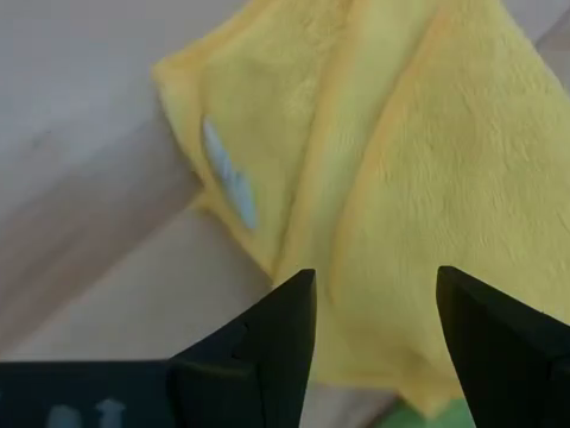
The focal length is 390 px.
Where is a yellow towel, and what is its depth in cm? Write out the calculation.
Location: (422, 156)
Edges: (267, 271), (555, 80)
Size in the image = √((555 − 267)² + (271 − 80)²) = 346 px
True size ≈ 13.9 cm
Distance from the camera = focal length × true size / size in the image = 390 × 13.9 / 346 = 15.7 cm
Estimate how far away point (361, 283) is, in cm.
13.9
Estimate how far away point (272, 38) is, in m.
0.13
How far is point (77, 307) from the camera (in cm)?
11.8
